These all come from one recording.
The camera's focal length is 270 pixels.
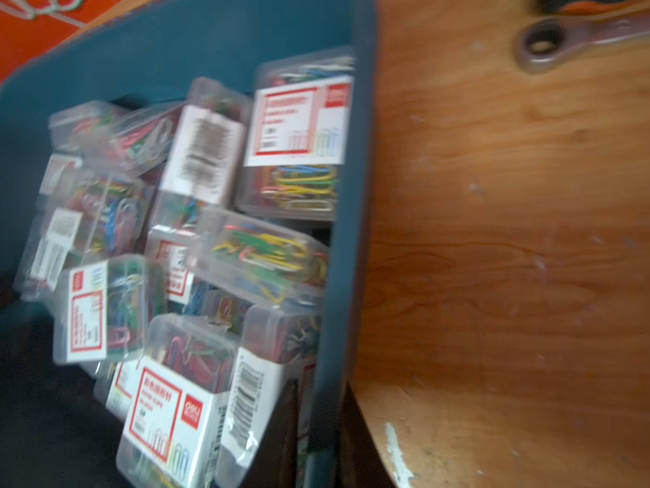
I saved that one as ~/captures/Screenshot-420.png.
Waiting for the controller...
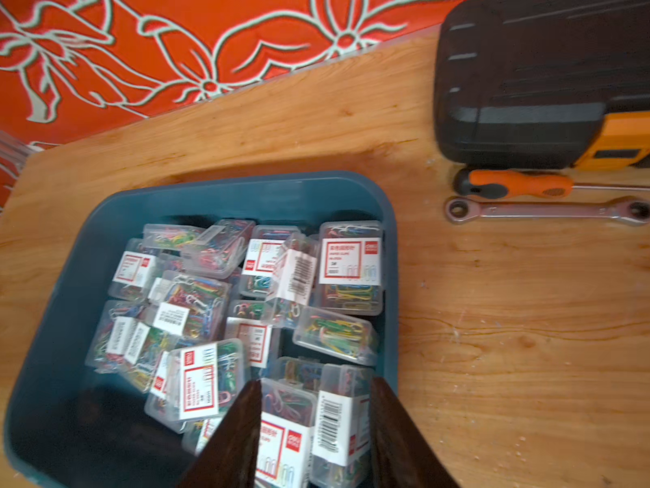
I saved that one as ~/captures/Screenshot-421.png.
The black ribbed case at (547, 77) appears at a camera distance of 8.0 inches.
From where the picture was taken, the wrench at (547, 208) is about 9.1 inches away.
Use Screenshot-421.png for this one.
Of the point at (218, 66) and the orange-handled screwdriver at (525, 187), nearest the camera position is the orange-handled screwdriver at (525, 187).
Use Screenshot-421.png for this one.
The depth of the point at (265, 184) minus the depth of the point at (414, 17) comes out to -4.3 inches.
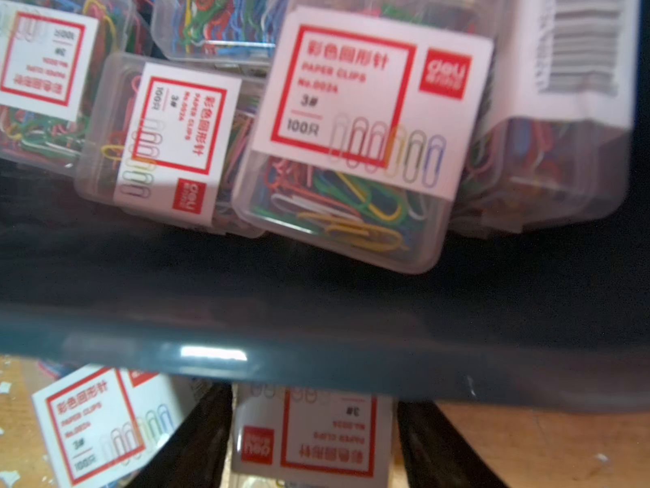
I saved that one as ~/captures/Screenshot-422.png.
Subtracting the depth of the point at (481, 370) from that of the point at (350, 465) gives 1.9 inches.
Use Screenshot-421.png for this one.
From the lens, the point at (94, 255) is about 12.6 inches away.
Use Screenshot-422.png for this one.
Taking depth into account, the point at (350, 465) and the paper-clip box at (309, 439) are 0.6 inches apart.
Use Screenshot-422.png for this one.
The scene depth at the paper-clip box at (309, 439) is 3.5 inches.
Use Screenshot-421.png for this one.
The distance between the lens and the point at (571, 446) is 7.3 inches.
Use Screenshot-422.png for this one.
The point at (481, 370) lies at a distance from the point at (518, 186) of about 1.7 inches.
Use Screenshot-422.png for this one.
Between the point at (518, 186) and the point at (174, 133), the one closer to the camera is the point at (518, 186).
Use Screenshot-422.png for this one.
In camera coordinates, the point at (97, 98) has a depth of 3.8 inches.
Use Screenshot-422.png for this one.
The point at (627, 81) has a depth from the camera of 2.3 inches.
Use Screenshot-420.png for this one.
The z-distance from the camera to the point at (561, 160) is 5.0 inches.
